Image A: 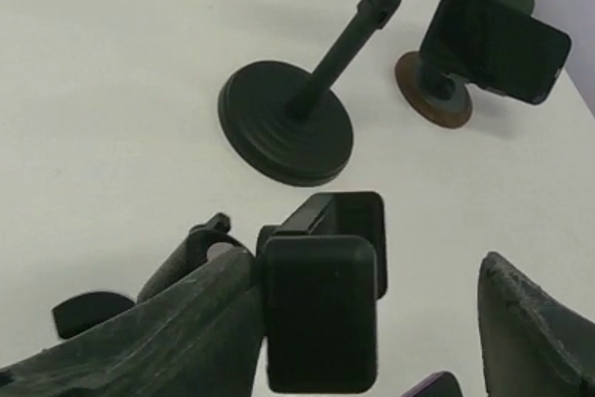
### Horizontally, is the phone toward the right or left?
right

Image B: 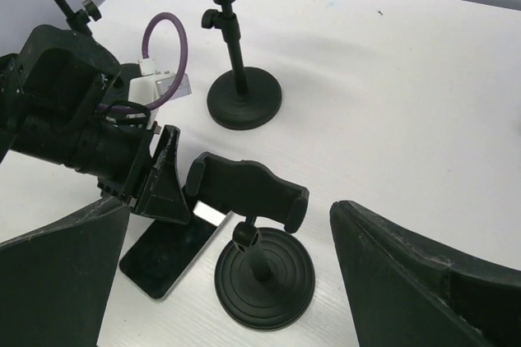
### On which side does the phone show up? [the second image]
left

